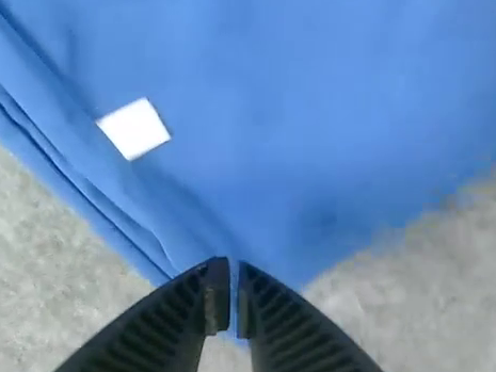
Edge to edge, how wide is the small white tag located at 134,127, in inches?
0.7 in
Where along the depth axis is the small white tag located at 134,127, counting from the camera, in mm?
162 mm
